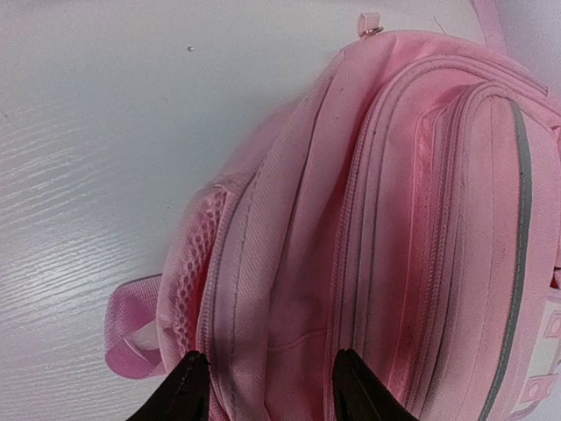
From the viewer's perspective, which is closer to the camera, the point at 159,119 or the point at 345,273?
the point at 345,273

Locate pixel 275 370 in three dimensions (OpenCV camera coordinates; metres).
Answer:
(0.001, 0.060, 0.104)

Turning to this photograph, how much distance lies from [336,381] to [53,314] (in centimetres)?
15.1

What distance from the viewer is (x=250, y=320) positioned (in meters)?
0.096

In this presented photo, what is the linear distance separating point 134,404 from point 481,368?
0.192 meters

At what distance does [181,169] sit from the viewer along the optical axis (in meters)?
0.157

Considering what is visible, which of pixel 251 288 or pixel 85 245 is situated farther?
pixel 85 245

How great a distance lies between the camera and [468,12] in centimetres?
26.0

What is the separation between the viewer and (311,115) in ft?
0.350

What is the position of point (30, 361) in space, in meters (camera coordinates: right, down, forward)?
(-0.146, 0.090, 0.124)

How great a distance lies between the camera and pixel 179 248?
0.373 ft

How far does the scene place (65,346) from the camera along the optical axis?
0.438 ft

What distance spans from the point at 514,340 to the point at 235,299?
0.133 metres

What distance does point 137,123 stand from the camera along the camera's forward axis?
147mm

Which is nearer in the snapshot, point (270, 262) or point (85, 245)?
point (270, 262)

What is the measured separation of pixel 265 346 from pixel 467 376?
3.54 inches

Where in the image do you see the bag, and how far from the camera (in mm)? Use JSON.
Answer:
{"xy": [394, 219], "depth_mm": 109}

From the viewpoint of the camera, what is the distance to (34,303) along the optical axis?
0.418 ft
